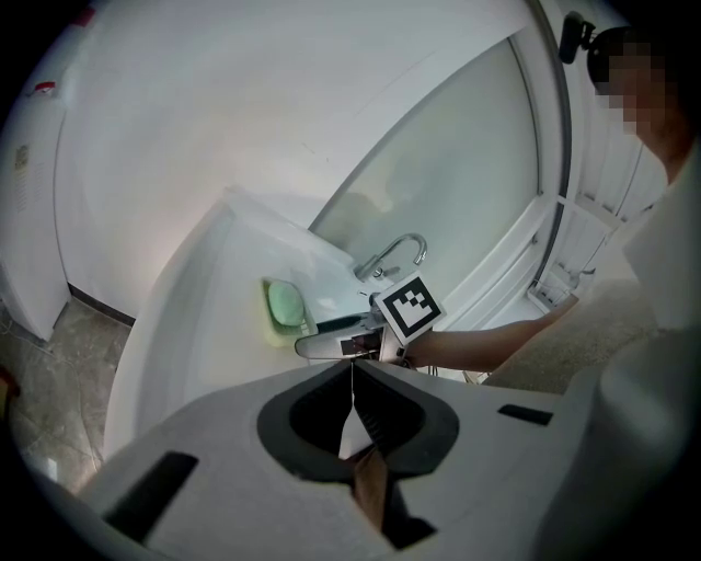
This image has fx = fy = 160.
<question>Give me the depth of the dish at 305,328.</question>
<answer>It's about 9.3 in away.</answer>
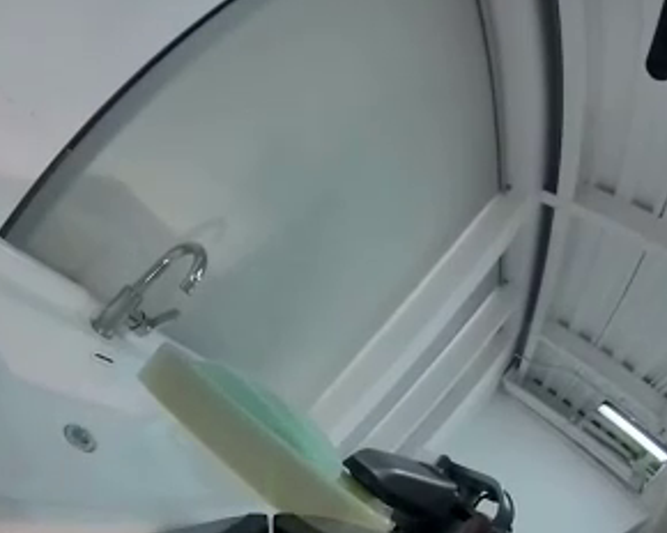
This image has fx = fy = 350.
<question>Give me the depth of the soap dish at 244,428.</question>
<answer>It's about 4.4 in away.</answer>
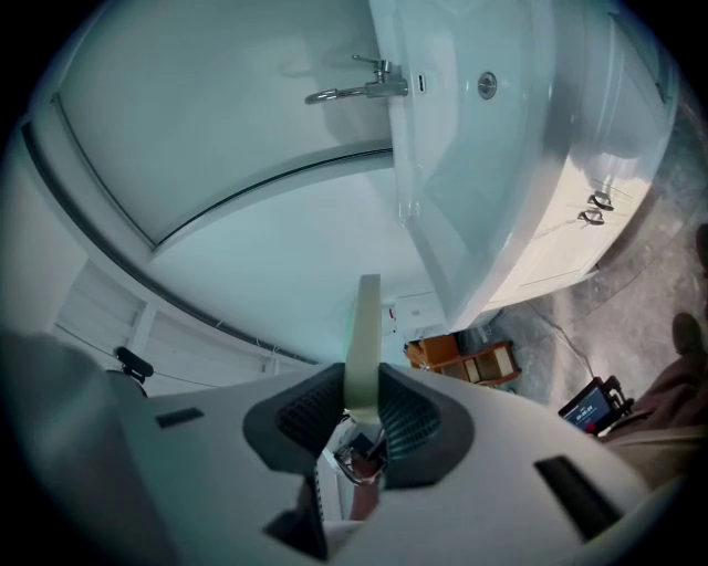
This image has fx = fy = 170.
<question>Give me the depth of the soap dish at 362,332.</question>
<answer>It's about 4.6 in away.</answer>
